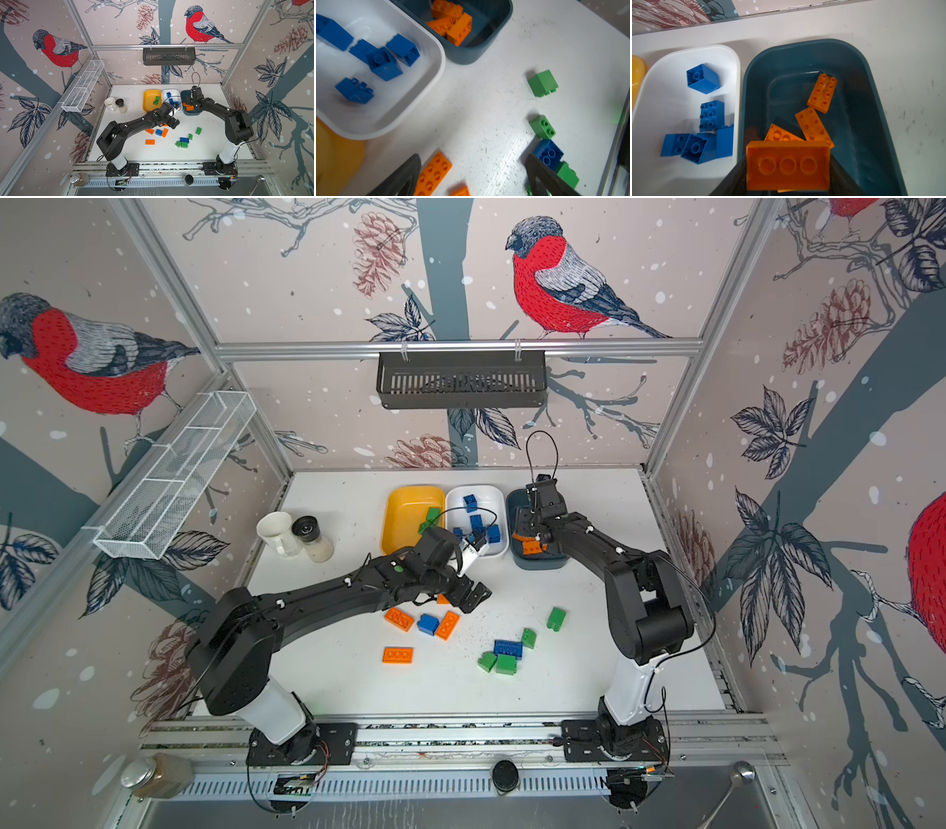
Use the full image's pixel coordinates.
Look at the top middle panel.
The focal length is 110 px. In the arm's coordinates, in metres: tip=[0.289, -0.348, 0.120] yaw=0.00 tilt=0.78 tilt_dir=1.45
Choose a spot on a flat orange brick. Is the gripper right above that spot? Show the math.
Flat orange brick: at (433, 173)
Going straight down, the gripper lands at: (464, 146)
Gap right in the image ≈ -0.048 m
Gap up in the image ≈ -0.035 m
Image right, in the arm's axes = (cos(yaw), sin(yaw)) = (cos(0.00), sin(0.00)) = (1.000, 0.000)
Image up, in the arm's axes = (-sin(yaw), cos(yaw)) = (0.000, 1.000)
Move = gap right × image right + gap up × image up = -0.048 × (1.000, 0.000) + (-0.035) × (0.000, 1.000) = (-0.048, -0.035) m
New position = tip + move = (0.289, -0.348) + (-0.048, -0.035) = (0.241, -0.383) m
Length of the move = √((-0.048)² + (-0.035)²) = 0.059 m
Lined up (within 0.02 m)? 0.059 ≥ 0.02, so no
